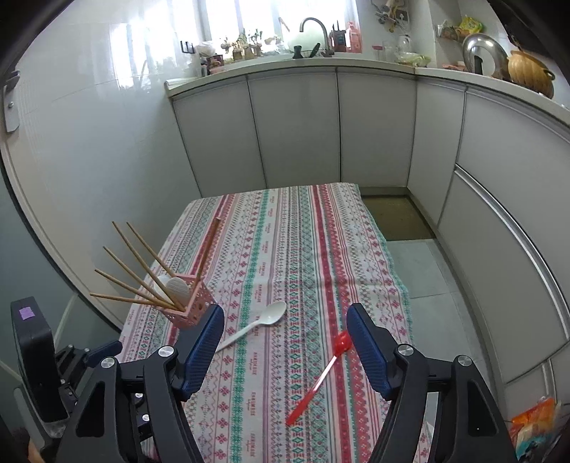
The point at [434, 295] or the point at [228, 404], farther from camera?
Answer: The point at [434, 295] sits farther back.
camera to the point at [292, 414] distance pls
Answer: 26.5 cm or so.
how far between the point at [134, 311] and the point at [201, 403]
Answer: Around 28.4 cm.
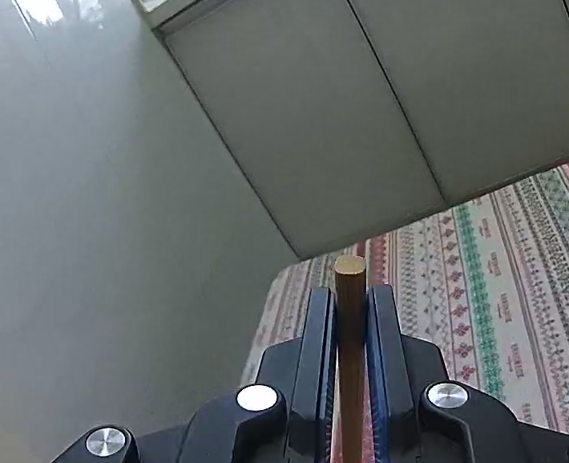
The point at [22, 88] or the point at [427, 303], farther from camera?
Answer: The point at [22, 88] sits farther back.
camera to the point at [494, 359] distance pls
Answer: 42.4 cm or so.
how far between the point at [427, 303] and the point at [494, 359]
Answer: Around 12.4 cm.
